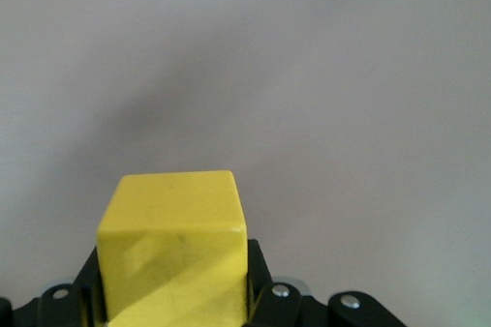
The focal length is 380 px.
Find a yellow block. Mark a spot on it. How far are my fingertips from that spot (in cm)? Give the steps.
Where the fingertips would meet: pixel (179, 254), depth ≈ 16.4 cm
Yellow block: pixel (172, 235), depth ≈ 12.4 cm
Ahead = object depth - fingertip depth = 12.4 - 16.4 = -4.0 cm
Right of the fingertips ≈ 0.1 cm
Down from the fingertips ≈ -2.1 cm
Distance = sqrt(ahead^2 + right^2 + down^2) = sqrt((-4.0)^2 + 0.1^2 + (-2.1)^2) = 4.5 cm
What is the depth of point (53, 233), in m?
0.438
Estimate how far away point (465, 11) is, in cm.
37.7
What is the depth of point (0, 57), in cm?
37.5
